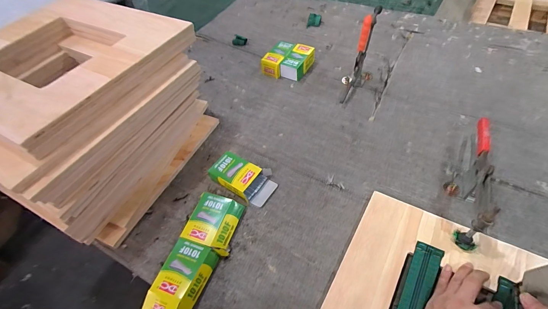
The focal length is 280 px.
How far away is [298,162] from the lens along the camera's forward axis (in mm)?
697

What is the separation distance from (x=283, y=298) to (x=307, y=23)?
969 mm

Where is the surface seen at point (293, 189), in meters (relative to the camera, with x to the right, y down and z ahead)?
(0.046, 0.082, 0.650)

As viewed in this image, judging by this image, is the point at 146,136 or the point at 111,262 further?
the point at 111,262

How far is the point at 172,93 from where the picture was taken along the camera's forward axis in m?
0.604

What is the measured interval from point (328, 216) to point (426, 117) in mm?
405

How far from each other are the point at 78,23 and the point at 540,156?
115.3 cm

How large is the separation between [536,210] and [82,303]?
4.674 feet

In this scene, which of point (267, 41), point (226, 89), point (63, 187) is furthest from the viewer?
point (267, 41)

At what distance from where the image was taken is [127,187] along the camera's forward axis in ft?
1.999

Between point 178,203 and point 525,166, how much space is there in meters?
0.805

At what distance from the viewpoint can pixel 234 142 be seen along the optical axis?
75.1cm

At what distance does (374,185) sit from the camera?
25.09 inches

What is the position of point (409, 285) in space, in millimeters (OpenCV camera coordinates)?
(243, 234, 498)

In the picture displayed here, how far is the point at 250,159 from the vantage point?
0.710m

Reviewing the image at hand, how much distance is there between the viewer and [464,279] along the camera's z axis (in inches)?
18.54

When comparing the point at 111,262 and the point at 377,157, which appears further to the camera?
the point at 111,262

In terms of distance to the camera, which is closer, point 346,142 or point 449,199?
point 449,199

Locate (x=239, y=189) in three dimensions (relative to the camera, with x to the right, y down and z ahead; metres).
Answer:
(-0.077, 0.079, 0.625)

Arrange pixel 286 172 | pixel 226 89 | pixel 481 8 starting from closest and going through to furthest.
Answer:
pixel 286 172 → pixel 226 89 → pixel 481 8

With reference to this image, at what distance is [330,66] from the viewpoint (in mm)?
918

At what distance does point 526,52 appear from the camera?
2.847 ft

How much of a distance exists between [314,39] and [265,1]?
389mm
